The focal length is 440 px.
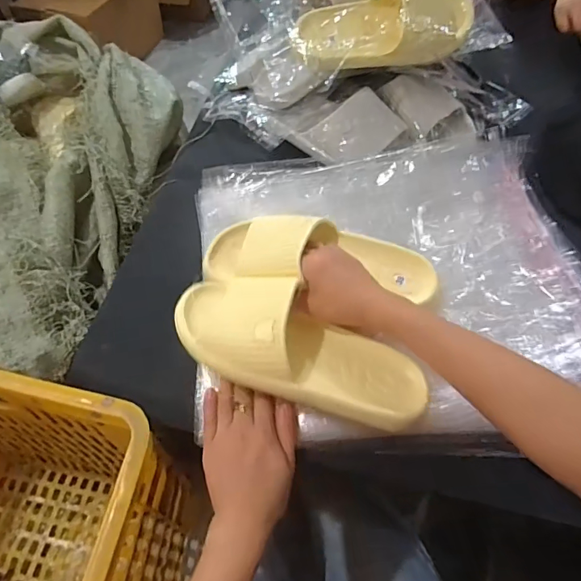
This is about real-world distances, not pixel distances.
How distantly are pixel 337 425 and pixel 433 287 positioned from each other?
0.173 meters

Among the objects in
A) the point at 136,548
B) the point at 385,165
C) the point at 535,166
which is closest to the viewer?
the point at 136,548

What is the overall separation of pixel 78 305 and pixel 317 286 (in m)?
0.286

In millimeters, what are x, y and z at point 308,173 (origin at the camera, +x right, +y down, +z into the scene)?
(20, -145, 537)

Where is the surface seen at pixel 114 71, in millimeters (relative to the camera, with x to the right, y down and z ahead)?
(-276, -343, 653)

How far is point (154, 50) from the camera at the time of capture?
2332mm

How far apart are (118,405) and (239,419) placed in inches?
4.54

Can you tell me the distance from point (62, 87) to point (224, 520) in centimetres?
79.7

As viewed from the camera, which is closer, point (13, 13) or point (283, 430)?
point (283, 430)

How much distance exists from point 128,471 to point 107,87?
21.32 inches

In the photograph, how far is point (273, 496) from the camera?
1.283ft

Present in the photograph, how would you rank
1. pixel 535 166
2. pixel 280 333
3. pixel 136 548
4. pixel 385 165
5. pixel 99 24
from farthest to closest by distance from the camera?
pixel 99 24 > pixel 535 166 > pixel 385 165 > pixel 136 548 > pixel 280 333

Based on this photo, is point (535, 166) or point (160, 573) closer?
point (160, 573)

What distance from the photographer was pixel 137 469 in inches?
15.52

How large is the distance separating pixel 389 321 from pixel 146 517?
1.066 ft

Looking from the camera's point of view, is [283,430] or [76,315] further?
[76,315]

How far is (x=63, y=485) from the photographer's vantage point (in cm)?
74.3

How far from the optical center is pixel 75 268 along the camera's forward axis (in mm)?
545

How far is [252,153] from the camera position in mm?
655

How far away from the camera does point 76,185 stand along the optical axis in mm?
583

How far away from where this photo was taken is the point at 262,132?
0.639 metres

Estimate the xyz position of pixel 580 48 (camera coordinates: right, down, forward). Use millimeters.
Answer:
(531, -448, 822)

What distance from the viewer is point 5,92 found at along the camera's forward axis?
28.12 inches
